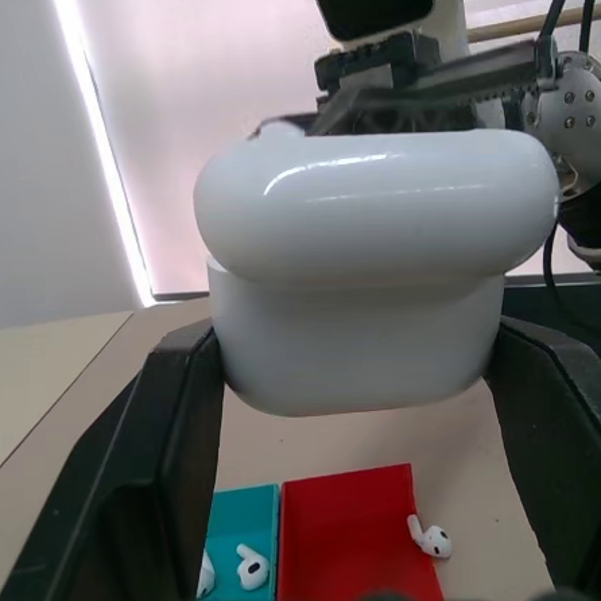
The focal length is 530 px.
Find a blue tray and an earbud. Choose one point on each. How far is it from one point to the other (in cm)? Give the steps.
Blue tray: at (258, 503), depth ~ 28.8 cm
Earbud: at (252, 570), depth ~ 26.4 cm
Offset across the image ~ 2.6 cm
Depth offset = 28.8 - 26.4 = 2.4 cm
Straight-line distance = sqrt(offset across the image**2 + depth offset**2) = sqrt(2.6**2 + 2.4**2) = 3.5 cm
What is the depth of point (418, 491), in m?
0.306
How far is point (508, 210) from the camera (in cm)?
6.8
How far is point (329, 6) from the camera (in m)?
0.177
